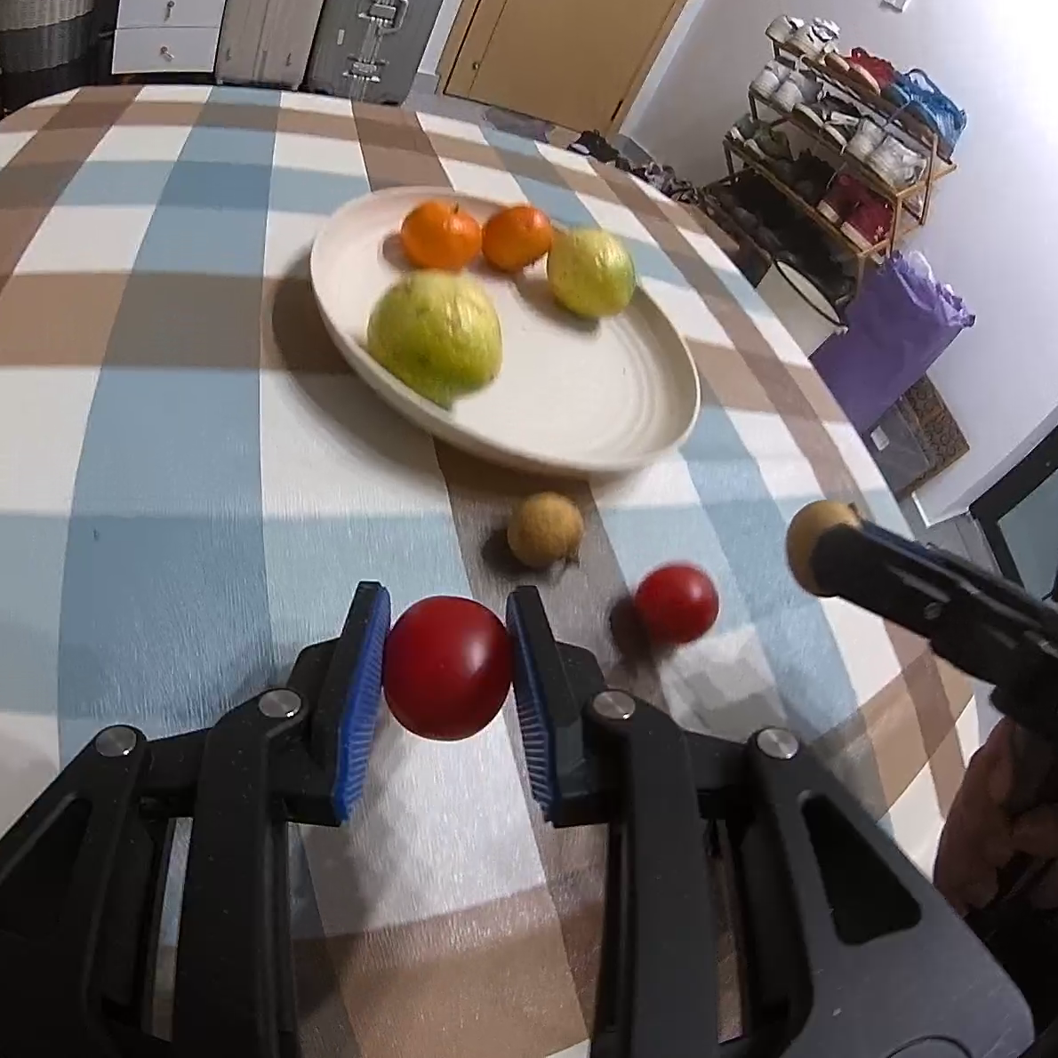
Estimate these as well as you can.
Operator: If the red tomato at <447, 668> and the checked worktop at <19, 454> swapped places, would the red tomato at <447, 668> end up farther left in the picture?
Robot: yes
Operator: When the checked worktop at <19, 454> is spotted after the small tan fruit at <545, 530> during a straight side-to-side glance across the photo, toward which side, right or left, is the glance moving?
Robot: left
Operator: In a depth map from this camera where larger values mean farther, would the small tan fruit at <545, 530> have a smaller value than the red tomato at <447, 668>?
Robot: no
